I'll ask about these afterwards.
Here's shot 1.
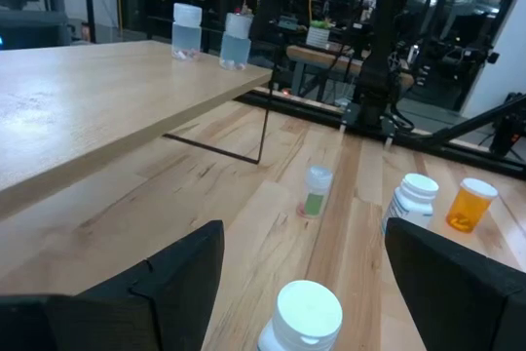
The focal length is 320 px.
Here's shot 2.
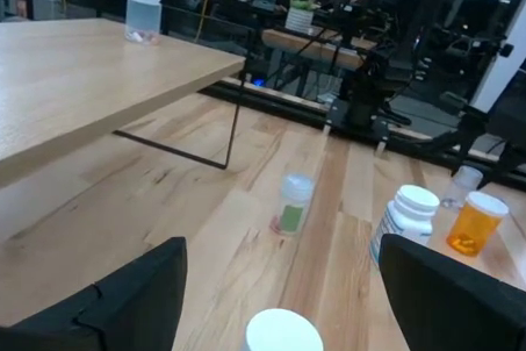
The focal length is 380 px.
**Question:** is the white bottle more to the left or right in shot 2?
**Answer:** left

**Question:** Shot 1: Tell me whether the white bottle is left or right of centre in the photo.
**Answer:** right

